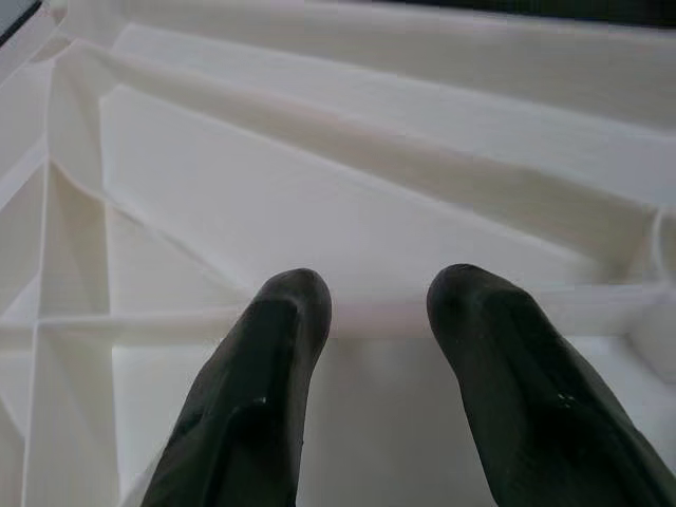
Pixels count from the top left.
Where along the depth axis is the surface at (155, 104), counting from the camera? 22.3 centimeters, roughly.
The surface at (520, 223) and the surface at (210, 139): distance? Looks like 13.8 centimeters.
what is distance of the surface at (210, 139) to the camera About 19.4 centimeters from the camera.
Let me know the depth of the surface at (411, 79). The surface at (411, 79) sits about 16.0 centimeters away.
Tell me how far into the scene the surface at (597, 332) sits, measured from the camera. Close to 11.1 centimeters.
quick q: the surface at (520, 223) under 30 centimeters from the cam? Yes.
